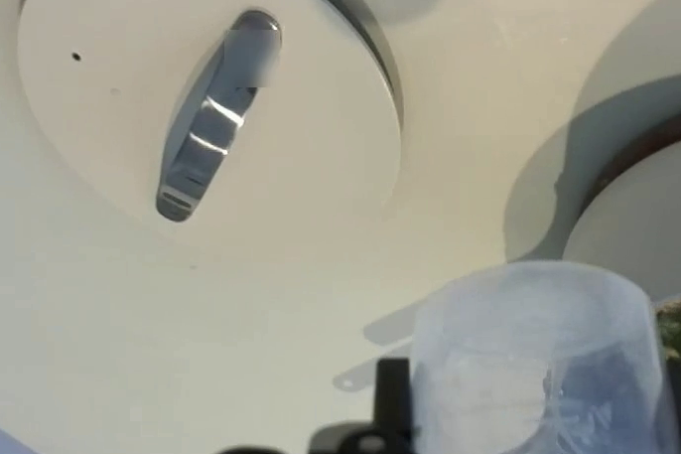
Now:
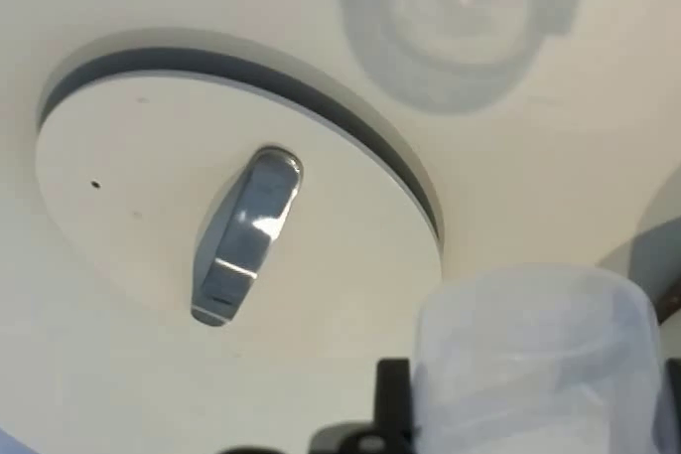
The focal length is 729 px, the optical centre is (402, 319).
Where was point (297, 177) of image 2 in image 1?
[276, 41]
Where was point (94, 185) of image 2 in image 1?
[75, 57]
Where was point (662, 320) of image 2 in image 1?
[595, 197]
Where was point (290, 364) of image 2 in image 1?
[245, 275]
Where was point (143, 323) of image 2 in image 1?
[100, 231]
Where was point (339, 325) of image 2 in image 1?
[299, 217]
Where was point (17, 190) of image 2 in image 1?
out of view
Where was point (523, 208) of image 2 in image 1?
[476, 88]
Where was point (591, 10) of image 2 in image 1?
out of view
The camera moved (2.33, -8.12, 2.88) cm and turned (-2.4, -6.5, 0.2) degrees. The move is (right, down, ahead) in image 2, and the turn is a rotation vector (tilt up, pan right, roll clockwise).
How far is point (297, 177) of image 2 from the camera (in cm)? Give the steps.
Match in image 1: (276, 41)
Lens distortion: small
Without the rotation = (276, 41) rotated by (2.4, 6.5, -0.2) degrees = (357, 10)
Shift in y = 10 − 177 = -167 px
Pixels from centre = 10 − 319 = -309 px
Depth = (focal length × move down − pixels from centre × move ahead) ÷ shift = (729 × (-8.12) − (-309) × 2.88) ÷ (-167) = (-5919.48 − (-889.92)) ÷ (-167) = -5029.56 ÷ (-167) = 30.1 cm
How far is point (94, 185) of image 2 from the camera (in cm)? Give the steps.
Match in image 1: (75, 57)
Lens distortion: small
Without the rotation = (75, 57) rotated by (2.4, 6.5, -0.2) degrees = (165, 35)
Shift in y = 35 − 185 = -150 px
Pixels from centre = 35 − 319 = -284 px
Depth = (focal length × move down − pixels from centre × move ahead) ÷ shift = (729 × (-8.12) − (-284) × 2.88) ÷ (-150) = (-5919.48 − (-817.92)) ÷ (-150) = -5101.56 ÷ (-150) = 34.0 cm
